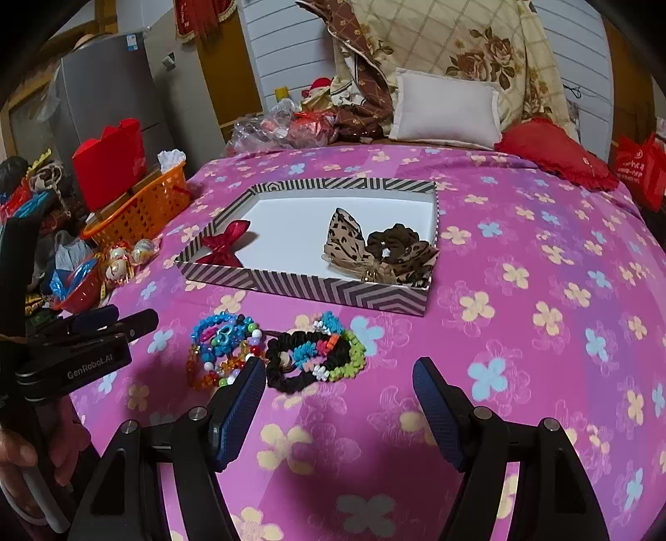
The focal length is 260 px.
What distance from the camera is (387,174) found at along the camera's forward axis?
0.43 m

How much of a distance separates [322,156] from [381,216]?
0.39 meters

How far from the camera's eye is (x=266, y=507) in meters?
0.13

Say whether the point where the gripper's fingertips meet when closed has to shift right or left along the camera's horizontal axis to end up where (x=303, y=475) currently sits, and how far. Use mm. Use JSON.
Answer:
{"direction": "left", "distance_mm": 24}

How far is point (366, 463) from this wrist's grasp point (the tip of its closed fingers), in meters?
0.09

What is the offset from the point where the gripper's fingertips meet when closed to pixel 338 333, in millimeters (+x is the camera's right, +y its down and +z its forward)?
(1, -6, 77)

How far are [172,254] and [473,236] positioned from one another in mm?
497

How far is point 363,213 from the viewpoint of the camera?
0.36m

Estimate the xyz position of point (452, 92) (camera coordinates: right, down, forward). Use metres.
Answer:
(0.430, -0.747, 0.649)

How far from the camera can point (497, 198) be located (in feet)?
1.17

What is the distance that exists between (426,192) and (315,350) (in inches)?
11.43

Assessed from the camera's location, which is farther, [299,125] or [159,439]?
[299,125]

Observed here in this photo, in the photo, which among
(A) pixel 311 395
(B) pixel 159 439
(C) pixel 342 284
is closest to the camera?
(B) pixel 159 439

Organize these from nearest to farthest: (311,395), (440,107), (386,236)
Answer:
1. (311,395)
2. (386,236)
3. (440,107)

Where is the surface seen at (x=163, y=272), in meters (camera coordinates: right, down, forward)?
(-0.294, -0.040, 0.368)

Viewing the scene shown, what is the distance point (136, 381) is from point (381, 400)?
0.27 metres

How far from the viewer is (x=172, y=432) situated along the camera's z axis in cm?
6.1

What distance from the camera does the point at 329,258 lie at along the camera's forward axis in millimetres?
289

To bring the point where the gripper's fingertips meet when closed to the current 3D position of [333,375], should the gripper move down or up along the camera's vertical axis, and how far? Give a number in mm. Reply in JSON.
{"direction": "down", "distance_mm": 25}

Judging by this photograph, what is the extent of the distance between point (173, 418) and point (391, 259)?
271 mm

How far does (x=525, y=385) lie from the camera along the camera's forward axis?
6.24 inches

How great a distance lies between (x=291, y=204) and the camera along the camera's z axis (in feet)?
1.39

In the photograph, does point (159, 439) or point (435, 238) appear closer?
point (159, 439)

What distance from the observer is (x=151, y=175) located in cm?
44.6

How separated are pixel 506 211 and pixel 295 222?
1.106ft

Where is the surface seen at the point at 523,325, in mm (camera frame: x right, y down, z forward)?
(179, 29, 196)
